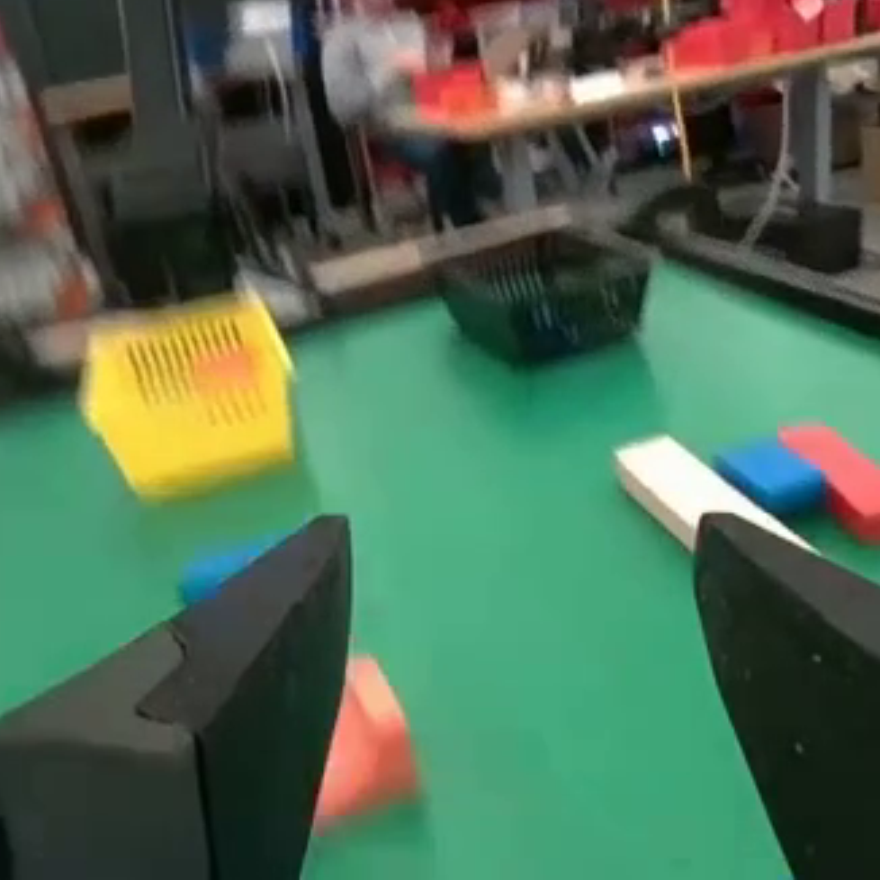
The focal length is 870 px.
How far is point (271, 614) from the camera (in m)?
0.075
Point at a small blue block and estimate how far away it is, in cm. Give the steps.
Position in the image: (765, 471)
Edge pixels: (735, 449), (816, 507)
Apparent span = √((816 - 735)² + (507 - 449)²) = 100 px
True span ≈ 4.2 cm
Distance = focal length × true span / apparent span = 870 × 4.2 / 100 = 36.5 cm
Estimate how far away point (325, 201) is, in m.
3.824
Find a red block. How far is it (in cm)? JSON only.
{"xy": [878, 511], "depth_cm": 34.1}
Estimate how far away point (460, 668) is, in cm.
33.0
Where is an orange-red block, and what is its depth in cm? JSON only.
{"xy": [368, 770], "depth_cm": 27.3}
